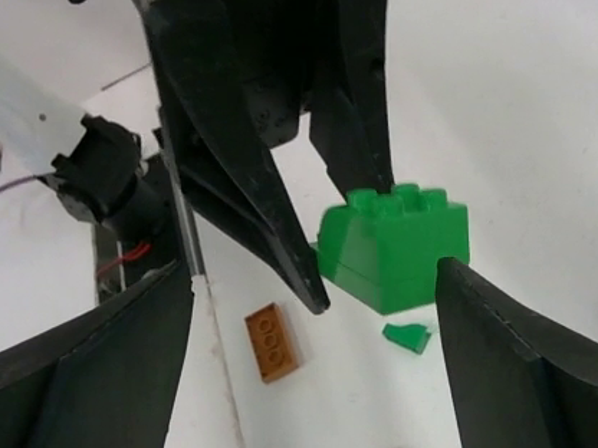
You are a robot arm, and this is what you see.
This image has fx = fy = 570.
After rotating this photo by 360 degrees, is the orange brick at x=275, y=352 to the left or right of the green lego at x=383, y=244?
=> left
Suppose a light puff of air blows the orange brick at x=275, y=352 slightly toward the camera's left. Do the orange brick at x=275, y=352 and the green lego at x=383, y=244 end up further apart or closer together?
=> further apart
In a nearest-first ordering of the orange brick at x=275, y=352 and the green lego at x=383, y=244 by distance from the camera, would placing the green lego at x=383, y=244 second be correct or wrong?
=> wrong
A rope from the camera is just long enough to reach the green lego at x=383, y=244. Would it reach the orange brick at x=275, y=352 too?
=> no
